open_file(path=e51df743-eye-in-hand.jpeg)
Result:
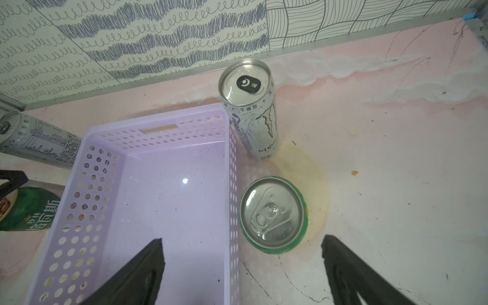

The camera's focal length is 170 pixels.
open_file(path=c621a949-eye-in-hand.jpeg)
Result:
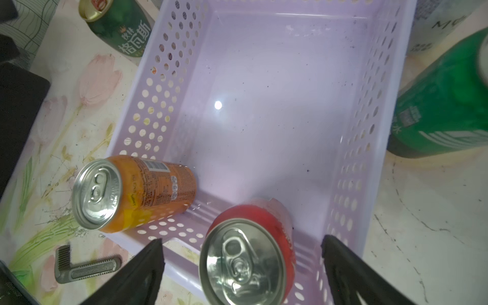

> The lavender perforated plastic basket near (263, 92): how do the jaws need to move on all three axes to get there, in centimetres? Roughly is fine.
3 right, 5 up and 19 forward
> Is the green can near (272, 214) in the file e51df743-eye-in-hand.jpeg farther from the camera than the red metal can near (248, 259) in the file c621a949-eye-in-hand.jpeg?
Yep.
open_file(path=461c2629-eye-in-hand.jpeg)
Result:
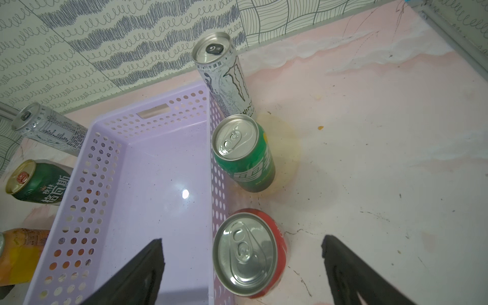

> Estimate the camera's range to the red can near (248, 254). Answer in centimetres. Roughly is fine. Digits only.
14
